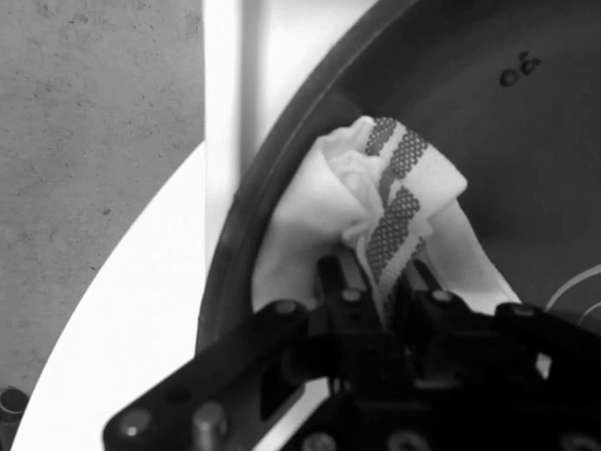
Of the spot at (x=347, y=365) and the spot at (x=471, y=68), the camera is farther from the spot at (x=471, y=68).
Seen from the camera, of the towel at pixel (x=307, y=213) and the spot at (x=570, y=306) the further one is the spot at (x=570, y=306).
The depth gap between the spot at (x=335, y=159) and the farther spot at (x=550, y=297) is 1.3 in.
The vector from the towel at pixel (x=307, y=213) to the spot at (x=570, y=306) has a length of 4.6 in.
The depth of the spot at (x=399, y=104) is 6.4 in.
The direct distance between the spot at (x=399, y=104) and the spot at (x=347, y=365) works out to 4.0 in.
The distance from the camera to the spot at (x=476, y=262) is 6.3 in.
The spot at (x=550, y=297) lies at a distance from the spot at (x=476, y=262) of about 2.0 in.
